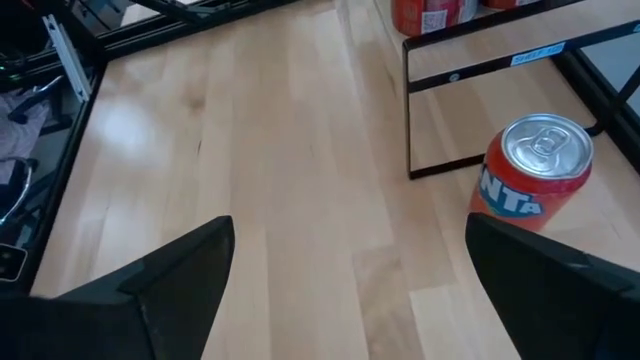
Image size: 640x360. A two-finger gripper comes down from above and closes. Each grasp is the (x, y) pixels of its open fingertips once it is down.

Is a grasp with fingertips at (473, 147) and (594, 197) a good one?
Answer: Yes

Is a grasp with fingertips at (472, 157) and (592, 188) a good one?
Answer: Yes

